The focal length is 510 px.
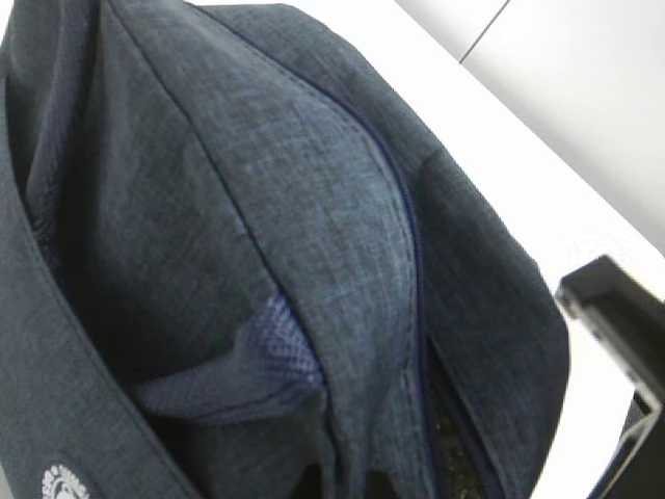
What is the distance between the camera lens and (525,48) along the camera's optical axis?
65.4cm

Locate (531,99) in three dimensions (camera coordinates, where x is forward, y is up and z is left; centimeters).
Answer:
(66.5, 17.2, -25.7)

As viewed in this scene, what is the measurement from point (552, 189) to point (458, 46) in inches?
10.02

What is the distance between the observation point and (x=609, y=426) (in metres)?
0.436

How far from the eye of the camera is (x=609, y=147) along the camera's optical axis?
61.9 cm

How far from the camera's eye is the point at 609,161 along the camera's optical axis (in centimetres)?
62.5

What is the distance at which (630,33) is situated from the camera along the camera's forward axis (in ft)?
1.904

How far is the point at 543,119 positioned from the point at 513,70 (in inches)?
2.97

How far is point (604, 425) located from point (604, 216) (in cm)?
26.4

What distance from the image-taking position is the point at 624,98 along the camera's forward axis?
0.595m

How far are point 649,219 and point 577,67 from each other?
0.679 feet

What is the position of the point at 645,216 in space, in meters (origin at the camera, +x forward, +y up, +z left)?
(0.633, 0.020, -0.384)

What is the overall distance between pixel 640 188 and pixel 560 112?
0.131 metres

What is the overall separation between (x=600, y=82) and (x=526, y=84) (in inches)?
3.47

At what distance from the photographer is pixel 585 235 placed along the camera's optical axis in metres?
0.572

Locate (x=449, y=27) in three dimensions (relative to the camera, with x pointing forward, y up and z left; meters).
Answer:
(0.711, 0.283, -0.161)

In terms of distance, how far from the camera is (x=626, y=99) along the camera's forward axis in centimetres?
59.4

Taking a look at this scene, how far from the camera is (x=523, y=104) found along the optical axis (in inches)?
26.60
